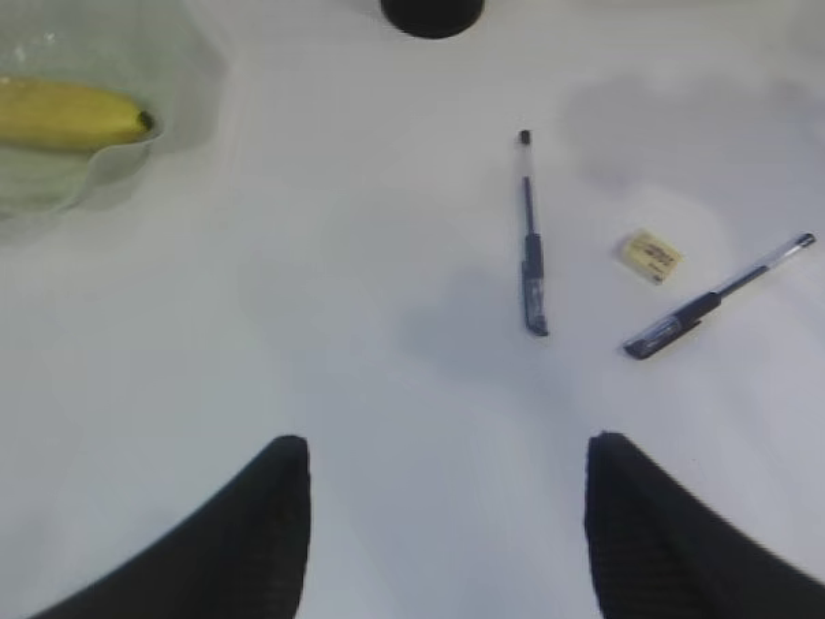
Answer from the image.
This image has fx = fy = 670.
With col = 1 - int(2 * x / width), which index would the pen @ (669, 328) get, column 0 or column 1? column 0
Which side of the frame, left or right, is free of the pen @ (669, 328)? left
